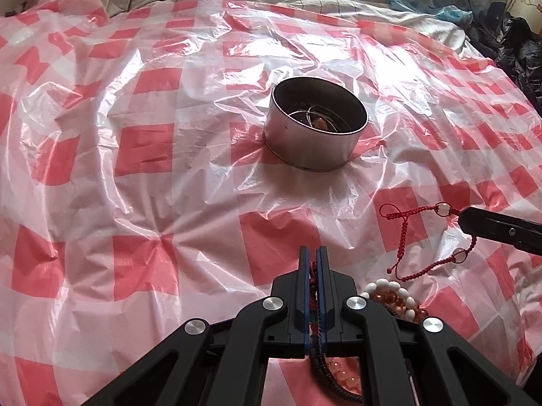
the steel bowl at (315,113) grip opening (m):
0.085
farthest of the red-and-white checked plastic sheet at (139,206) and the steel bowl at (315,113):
steel bowl
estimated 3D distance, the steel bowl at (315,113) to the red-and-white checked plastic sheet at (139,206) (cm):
19.9
